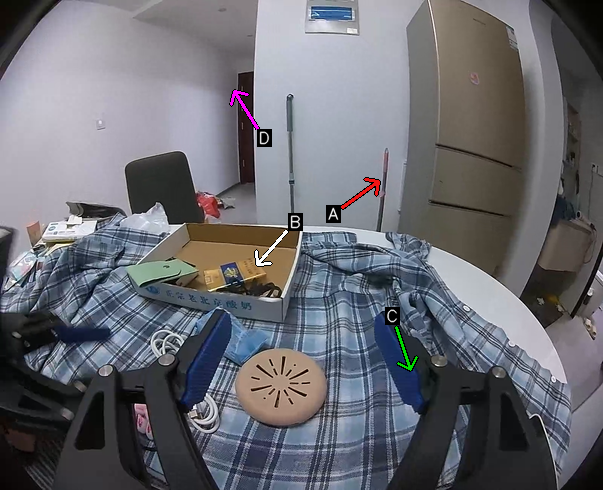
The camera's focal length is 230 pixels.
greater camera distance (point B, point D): point D
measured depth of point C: 0.071 m
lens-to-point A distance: 1.335 m
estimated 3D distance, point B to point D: 4.270 m
